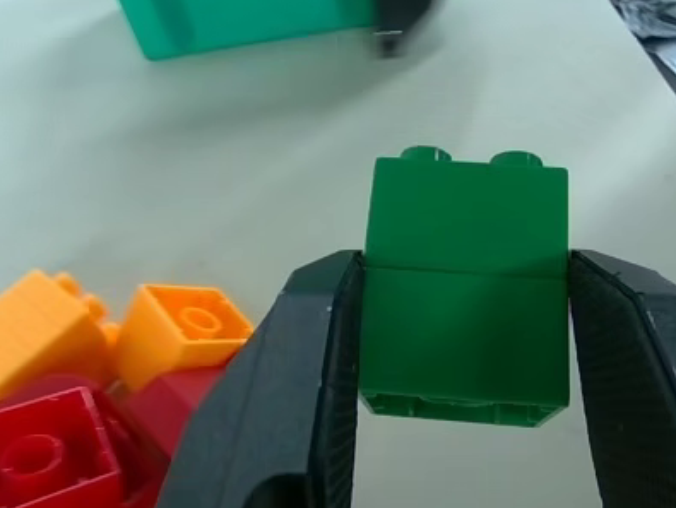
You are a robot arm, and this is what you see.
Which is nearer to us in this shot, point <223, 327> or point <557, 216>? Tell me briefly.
Point <557, 216>, I think.
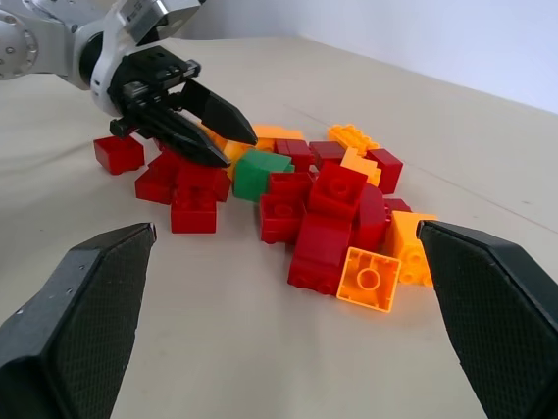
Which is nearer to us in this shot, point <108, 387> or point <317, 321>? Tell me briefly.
Point <108, 387>, I think.
